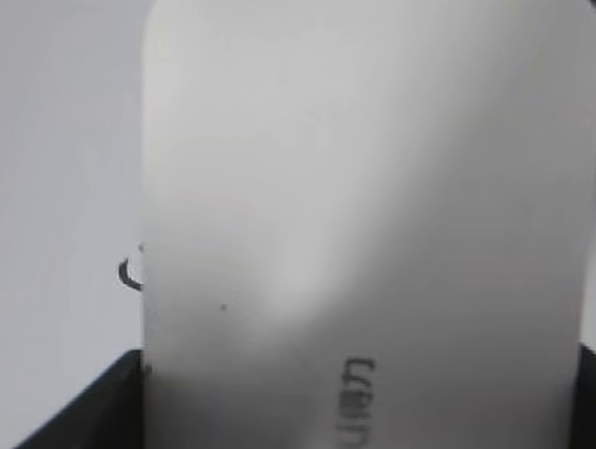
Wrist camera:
Estimate depth: the spot at [337, 158].
a. 100 mm
b. 49 mm
a
What depth would a depth sensor at the camera report for the spot at [214, 150]?
a. 101 mm
b. 214 mm
a
How far is the spot at [563, 26] from where the picture was taken?
a. 95 mm
b. 145 mm
c. 41 mm
d. 63 mm
a
Range to the eraser at [363, 249]?
a. 311 mm
b. 177 mm
c. 547 mm
d. 101 mm
d
I'd like to know the distance between the eraser at [363, 249] and the spot at [337, 158].
13 mm
What is the direct line distance between the spot at [70, 287] and the spot at [238, 16]?
a. 339 mm
b. 173 mm
b
Could you estimate how far the spot at [468, 246] is from the camera?
a. 99 mm
b. 54 mm
c. 182 mm
a
I'd like to know how much farther the spot at [70, 287] is than the spot at [514, 71] from where the camera is.
a. 155 mm
b. 219 mm
c. 309 mm
d. 436 mm
a
